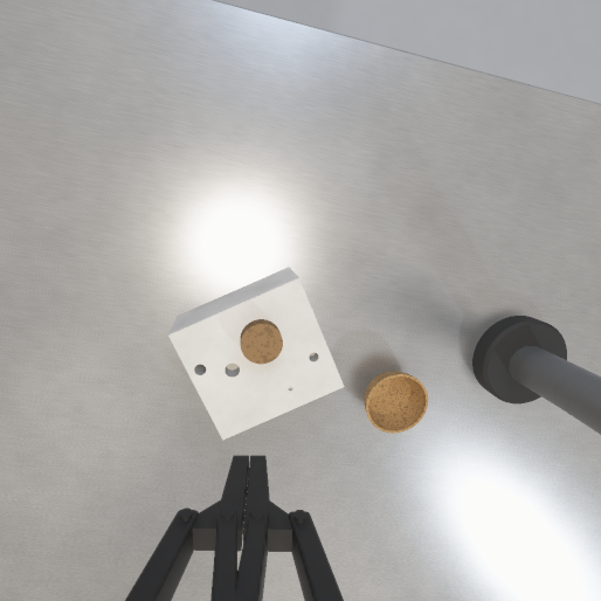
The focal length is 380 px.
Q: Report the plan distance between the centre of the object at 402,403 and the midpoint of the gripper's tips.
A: 6.6 in
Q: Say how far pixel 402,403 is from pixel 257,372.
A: 6.8 in
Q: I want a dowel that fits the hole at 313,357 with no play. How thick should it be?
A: 0.3 in
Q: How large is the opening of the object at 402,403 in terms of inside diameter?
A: 2.3 in
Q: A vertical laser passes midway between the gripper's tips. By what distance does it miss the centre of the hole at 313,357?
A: 2.4 in
